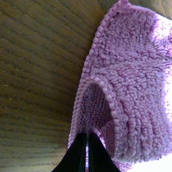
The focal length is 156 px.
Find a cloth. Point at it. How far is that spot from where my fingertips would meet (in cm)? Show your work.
Where the fingertips would meet: at (84, 141), depth ≈ 9.5 cm
Cloth: at (147, 71), depth ≈ 9.5 cm
Ahead = object depth − fingertip depth = 9.5 − 9.5 = 0.0 cm
Right of the fingertips ≈ 3.9 cm
Down from the fingertips ≈ -4.3 cm
Straight-line distance = √(ahead² + right² + down²) = √(0.0² + 3.9² + (-4.3)²) = 5.8 cm
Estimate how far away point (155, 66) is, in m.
0.098
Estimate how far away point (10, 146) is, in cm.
7.3
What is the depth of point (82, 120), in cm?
8.4
